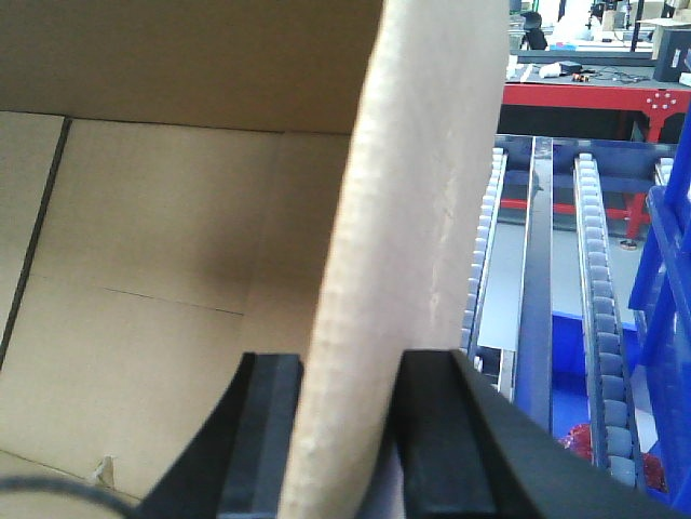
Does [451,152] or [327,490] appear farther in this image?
[451,152]

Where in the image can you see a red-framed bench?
(583,91)

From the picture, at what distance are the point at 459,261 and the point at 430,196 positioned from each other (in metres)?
0.054

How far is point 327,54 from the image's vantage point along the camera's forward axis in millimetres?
252

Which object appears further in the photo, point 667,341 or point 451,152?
point 667,341

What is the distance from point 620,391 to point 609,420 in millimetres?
42

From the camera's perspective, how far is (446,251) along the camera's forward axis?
135 millimetres

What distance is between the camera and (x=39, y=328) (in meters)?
0.394

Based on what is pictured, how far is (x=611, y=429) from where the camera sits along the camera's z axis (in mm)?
539

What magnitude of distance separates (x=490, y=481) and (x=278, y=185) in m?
0.303

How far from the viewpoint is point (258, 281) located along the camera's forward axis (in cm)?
35.2

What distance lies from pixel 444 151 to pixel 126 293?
32.3 centimetres

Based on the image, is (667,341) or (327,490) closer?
(327,490)

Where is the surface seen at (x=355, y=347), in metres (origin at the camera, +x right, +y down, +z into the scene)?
(0.001, 0.015, 0.075)

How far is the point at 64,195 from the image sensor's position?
0.412 metres

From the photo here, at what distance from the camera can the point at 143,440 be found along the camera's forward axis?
34.5 centimetres

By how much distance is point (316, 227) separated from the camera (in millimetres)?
347

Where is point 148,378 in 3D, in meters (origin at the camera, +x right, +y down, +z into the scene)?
(-0.131, 0.090, 0.359)
